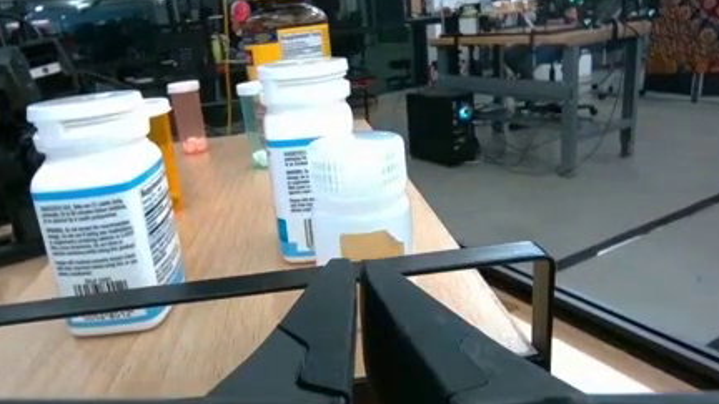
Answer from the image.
### Please compare the white bottles at (x=105, y=211) and pixel (x=713, y=320) and say which is nearer to the camera.
The white bottles at (x=105, y=211).

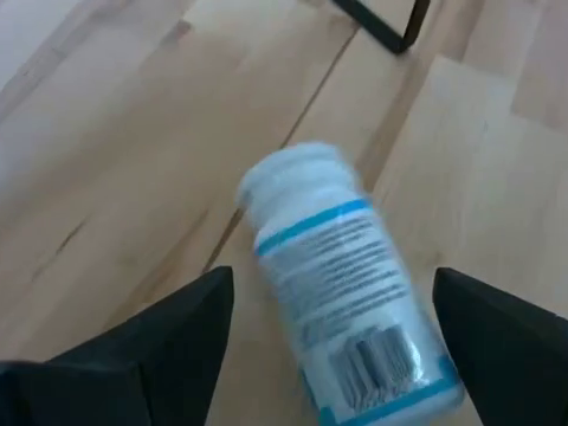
### Please compare the bottle at (x=341, y=301) and pixel (x=227, y=33) and say which is nearer to the camera.
The bottle at (x=341, y=301).

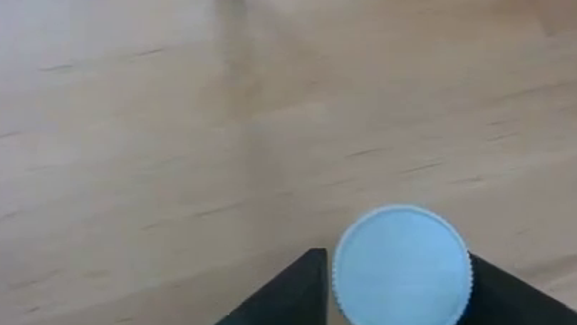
### Please compare pixel (x=43, y=298) and the small pale-teal-capped bottle at (x=401, y=277) and say which is nearer to the camera.
The small pale-teal-capped bottle at (x=401, y=277).

